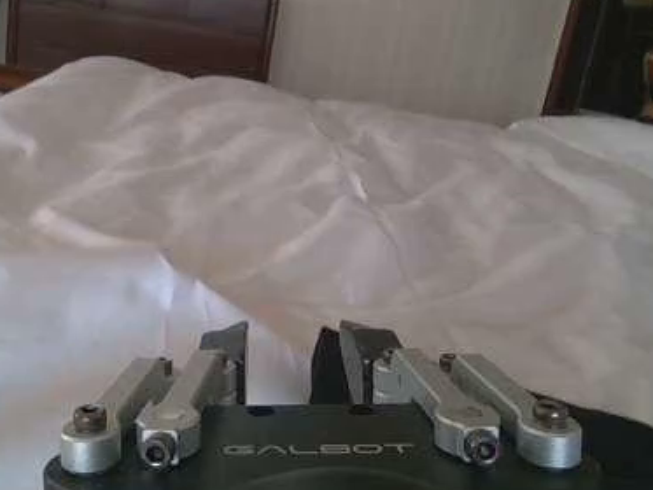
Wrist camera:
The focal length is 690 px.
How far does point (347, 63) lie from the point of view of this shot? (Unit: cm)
Looks like 358.1 cm.

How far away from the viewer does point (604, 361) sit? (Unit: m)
Its depth is about 0.505 m.

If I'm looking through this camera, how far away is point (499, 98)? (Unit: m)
That's 3.797 m.

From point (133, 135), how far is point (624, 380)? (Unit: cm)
Just about 64.5 cm.

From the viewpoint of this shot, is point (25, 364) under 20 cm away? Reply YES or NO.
NO.

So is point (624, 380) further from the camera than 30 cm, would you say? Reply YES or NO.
YES.

